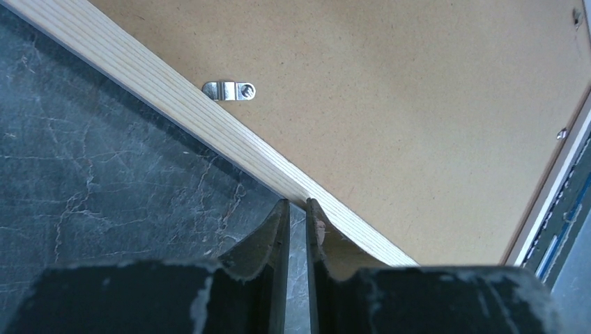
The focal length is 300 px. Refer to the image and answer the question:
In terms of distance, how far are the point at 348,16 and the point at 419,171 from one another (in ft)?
0.377

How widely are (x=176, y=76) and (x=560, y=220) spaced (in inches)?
19.89

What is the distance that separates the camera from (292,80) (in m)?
0.145

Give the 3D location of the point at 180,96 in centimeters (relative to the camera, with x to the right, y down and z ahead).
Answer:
(-4.5, -2.7, 11.2)

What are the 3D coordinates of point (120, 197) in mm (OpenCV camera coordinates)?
(-75, 12, 124)

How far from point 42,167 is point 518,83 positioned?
1.100ft

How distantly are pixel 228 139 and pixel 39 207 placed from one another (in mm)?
73

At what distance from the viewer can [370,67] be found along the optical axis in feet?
0.557

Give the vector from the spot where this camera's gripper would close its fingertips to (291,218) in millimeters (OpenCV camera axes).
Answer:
(-3, 10, 22)

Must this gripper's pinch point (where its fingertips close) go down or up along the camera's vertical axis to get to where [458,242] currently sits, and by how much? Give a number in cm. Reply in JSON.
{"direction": "down", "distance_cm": 4.6}

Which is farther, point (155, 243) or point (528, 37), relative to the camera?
point (528, 37)

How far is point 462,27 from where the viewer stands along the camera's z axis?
207mm

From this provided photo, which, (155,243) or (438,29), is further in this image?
(438,29)

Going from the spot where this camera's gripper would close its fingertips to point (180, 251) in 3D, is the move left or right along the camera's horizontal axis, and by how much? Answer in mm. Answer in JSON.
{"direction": "left", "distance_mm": 55}

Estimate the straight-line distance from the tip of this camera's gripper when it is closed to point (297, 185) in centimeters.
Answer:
1.0

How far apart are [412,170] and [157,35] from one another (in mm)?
170

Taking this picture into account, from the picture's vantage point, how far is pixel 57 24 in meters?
0.090

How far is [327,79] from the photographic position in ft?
0.511

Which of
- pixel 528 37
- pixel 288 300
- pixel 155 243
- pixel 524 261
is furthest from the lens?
pixel 524 261

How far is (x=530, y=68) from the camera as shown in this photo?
269mm

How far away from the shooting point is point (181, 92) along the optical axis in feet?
0.368

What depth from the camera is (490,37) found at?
228 mm

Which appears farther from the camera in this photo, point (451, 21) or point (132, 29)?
point (451, 21)

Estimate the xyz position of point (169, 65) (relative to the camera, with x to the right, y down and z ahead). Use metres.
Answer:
(-0.051, -0.040, 0.116)

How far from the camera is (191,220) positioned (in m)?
0.141

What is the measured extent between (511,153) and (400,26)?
18.7cm

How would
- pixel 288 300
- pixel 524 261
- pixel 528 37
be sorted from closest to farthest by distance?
1. pixel 288 300
2. pixel 528 37
3. pixel 524 261
